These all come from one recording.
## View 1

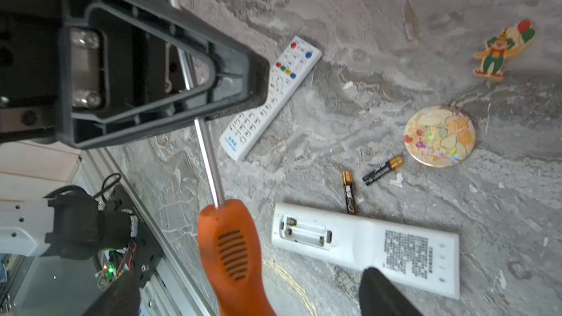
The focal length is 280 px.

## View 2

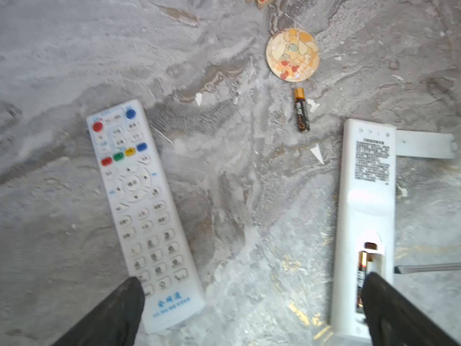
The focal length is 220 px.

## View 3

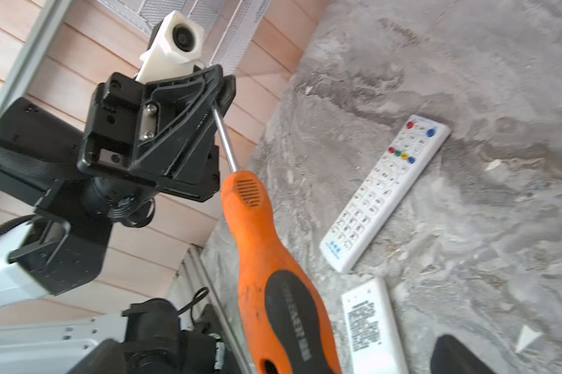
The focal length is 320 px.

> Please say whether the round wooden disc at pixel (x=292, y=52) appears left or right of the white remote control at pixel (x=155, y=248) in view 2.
right
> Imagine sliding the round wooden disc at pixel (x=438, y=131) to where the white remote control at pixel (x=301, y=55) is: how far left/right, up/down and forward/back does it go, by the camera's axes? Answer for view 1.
113 mm to the left, 94 mm up, 105 mm forward
